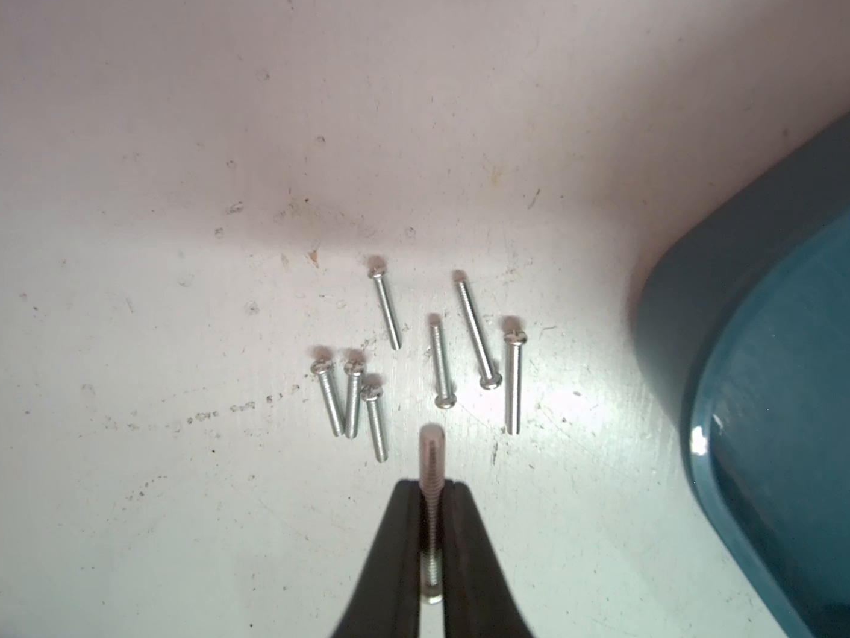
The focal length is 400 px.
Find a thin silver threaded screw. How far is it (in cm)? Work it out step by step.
Pixel: (320, 368)
Edges: (319, 360), (335, 436)
Span in the image = sqrt((335 - 319)^2 + (436 - 360)^2) = 78 px
Real span: about 3.5 cm
Depth = focal length * real span / span in the image = 400 * 3.5 / 78 = 17.9 cm
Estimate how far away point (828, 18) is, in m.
0.13
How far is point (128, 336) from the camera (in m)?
0.18
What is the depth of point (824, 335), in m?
0.15
